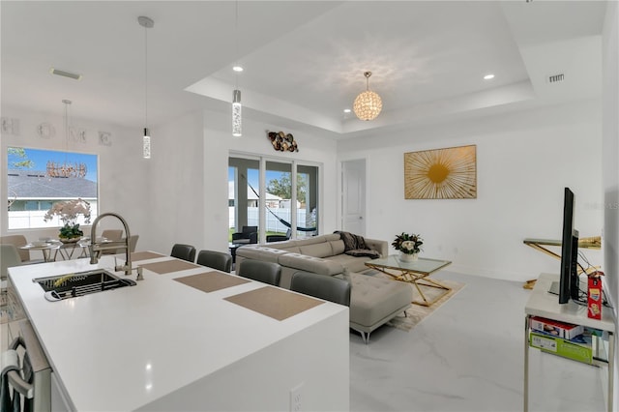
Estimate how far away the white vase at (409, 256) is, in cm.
435.5
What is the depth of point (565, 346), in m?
1.688
